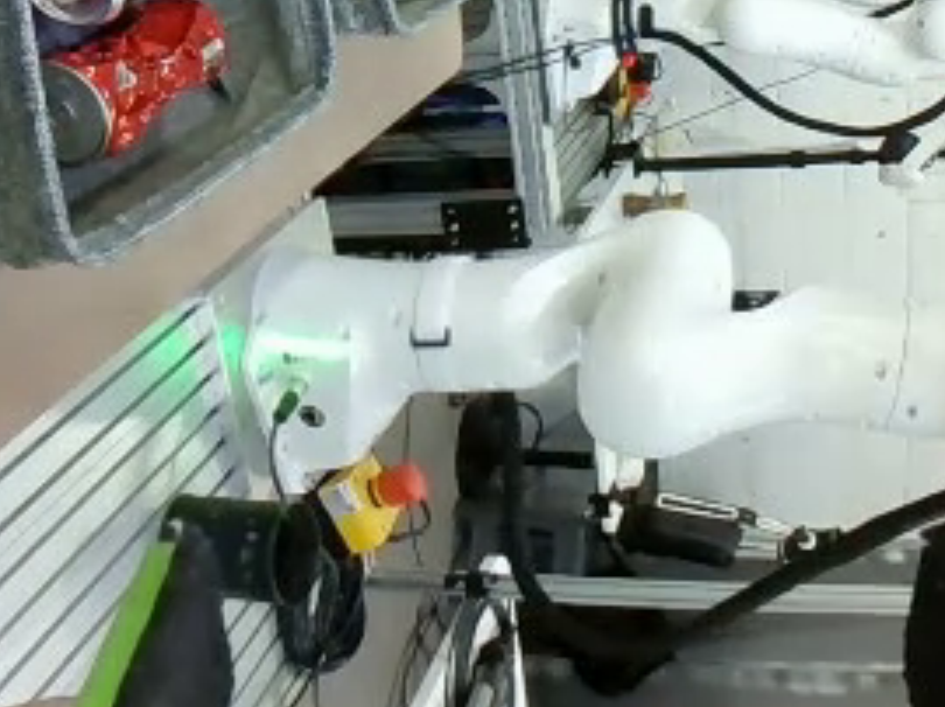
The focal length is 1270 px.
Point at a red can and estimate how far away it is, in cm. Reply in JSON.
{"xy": [120, 75], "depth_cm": 55.0}
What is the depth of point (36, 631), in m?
0.768
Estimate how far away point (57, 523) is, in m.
0.802
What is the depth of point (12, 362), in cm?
54.3
